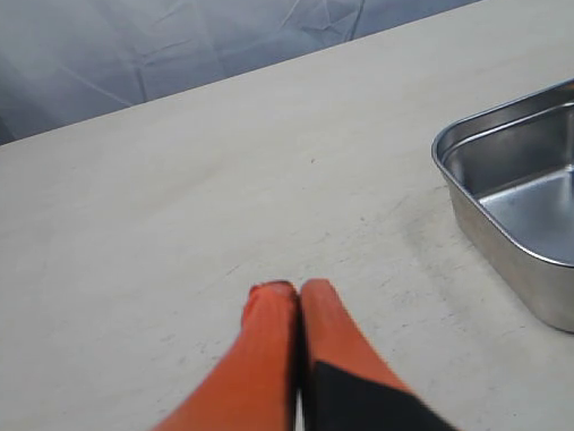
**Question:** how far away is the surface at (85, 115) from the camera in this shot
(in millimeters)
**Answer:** 751

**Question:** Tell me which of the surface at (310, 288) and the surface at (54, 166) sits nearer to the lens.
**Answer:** surface at (310, 288)

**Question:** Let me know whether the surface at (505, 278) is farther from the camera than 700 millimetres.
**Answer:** no

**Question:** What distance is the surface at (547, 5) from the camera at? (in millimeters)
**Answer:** 628

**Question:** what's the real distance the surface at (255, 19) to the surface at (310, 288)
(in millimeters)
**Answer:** 655

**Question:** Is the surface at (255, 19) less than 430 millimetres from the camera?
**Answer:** no

